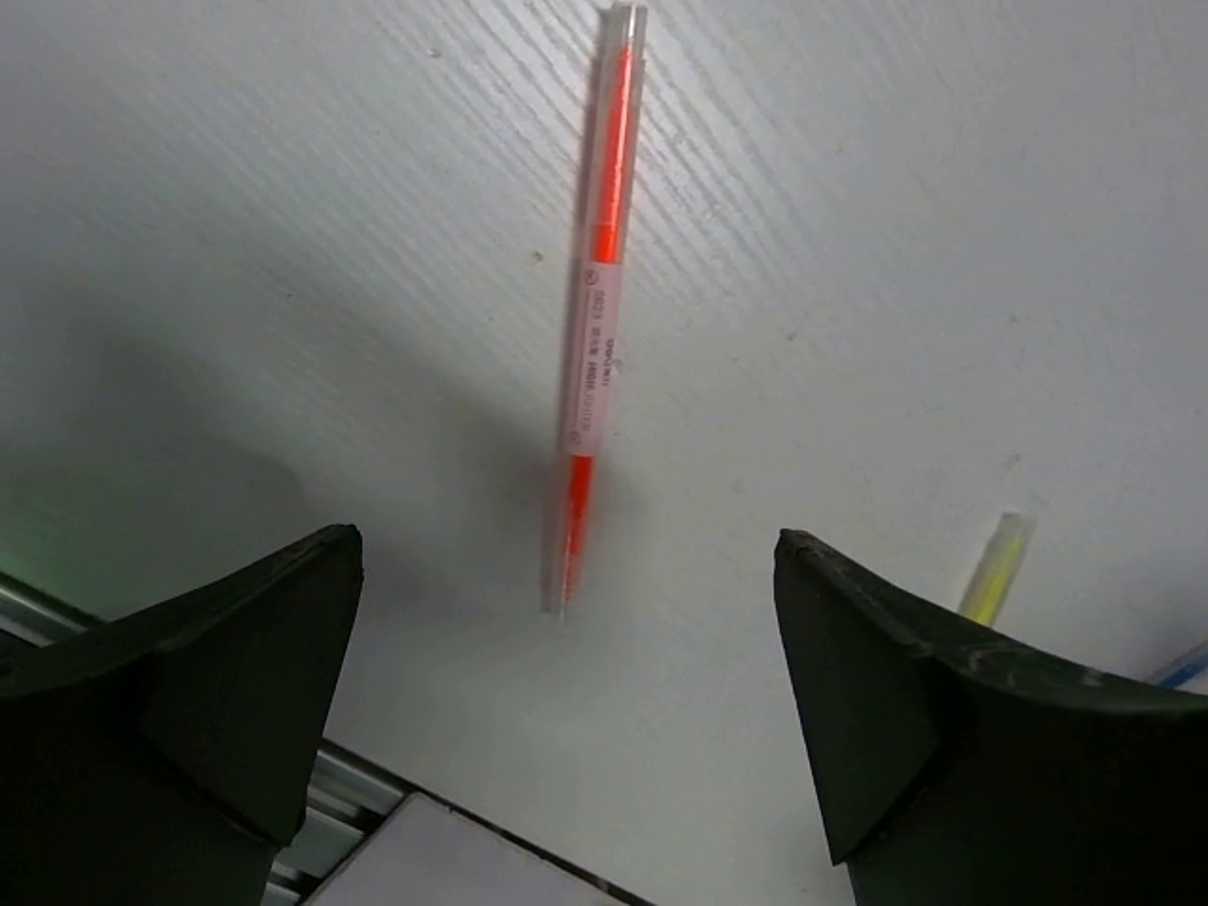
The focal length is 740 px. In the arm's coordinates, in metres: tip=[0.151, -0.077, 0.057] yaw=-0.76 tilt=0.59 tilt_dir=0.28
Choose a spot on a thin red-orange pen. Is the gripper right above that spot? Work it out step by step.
Thin red-orange pen: pixel (618, 93)
Spot straight below the gripper: (509, 458)
Offset right in the image ≈ 0.027 m
Offset up in the image ≈ 0.086 m
Image right, in the arm's axes = (cos(yaw), sin(yaw)) = (cos(-0.76), sin(-0.76)) = (0.725, -0.689)
Image up, in the arm's axes = (-sin(yaw), cos(yaw)) = (0.689, 0.725)
Move = offset right × image right + offset up × image up = 0.027 × (0.725, -0.689) + 0.086 × (0.689, 0.725) = (0.079, 0.044) m
New position = tip + move = (0.151, -0.077) + (0.079, 0.044) = (0.230, -0.033) m
Distance to move = √(0.079² + 0.044²) = 0.090 m
Lined up (within 0.02 m)? 0.090 ≥ 0.02, so no
